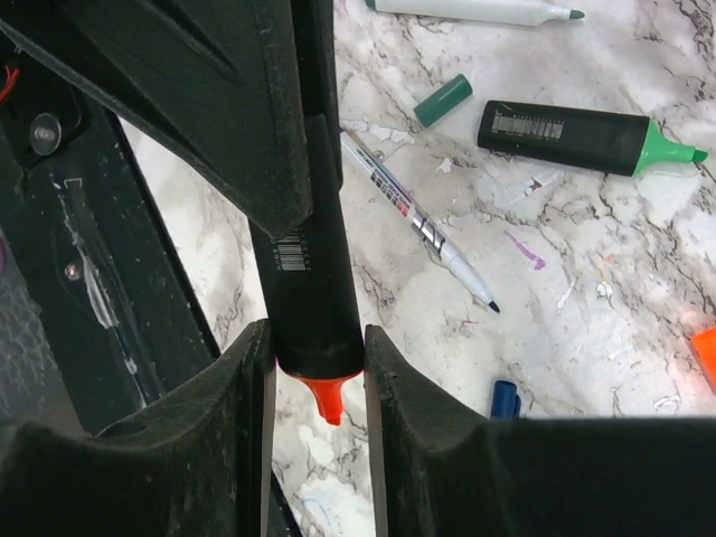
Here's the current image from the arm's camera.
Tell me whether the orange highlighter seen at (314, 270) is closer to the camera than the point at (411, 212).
Yes.
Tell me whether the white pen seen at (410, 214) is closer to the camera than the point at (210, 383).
No.
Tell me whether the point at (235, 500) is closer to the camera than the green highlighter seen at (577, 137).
Yes.
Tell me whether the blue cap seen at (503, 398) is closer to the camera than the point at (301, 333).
No.
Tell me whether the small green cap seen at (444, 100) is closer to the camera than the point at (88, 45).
No.
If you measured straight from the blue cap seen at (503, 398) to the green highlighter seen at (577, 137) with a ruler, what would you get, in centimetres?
13.2 cm.
